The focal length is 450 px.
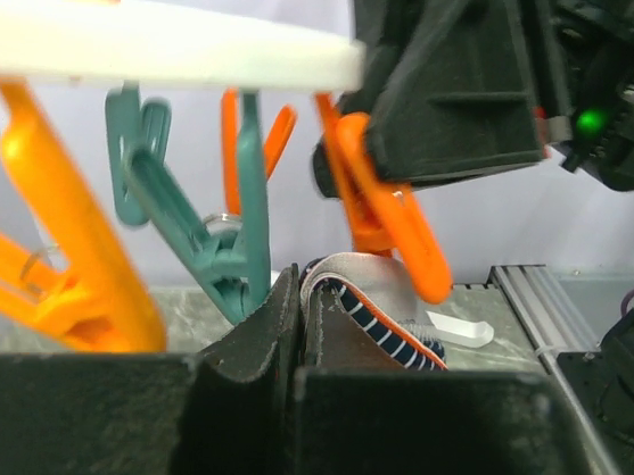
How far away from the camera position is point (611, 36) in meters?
0.22

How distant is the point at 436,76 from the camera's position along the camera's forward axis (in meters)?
0.13

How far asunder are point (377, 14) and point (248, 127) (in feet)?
0.32

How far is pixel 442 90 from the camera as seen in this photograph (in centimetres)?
13.4

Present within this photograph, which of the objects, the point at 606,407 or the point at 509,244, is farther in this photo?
the point at 509,244

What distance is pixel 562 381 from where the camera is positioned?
1.785 ft

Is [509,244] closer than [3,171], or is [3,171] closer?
[3,171]

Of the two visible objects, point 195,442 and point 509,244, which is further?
point 509,244

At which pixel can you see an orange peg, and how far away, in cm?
[385, 211], 11.8 cm

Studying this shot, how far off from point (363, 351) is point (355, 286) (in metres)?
0.05

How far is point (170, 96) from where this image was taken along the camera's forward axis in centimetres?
56.5

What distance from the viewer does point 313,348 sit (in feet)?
0.28

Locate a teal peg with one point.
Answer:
(211, 236)

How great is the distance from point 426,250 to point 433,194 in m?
0.56

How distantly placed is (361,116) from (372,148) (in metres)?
0.01

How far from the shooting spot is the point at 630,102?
22.6 cm

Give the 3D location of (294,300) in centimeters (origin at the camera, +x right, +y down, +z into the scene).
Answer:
(-0.6, 1.6, 11.4)

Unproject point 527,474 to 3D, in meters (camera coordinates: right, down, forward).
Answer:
(0.014, 0.016, 0.029)

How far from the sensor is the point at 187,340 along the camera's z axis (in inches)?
23.55
